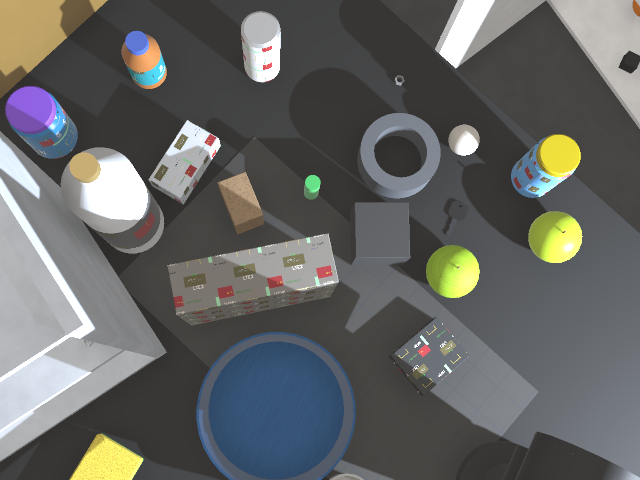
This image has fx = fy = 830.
straight-line distance the box at (x=380, y=233) to the pot at (x=276, y=409) (cm) = 28.3
Euclidean distance the spot at pixel (x=562, y=161) to the ball at (x=464, y=140) (cm) = 15.1
the box at (x=380, y=233) distance from lens (cm) = 113.2
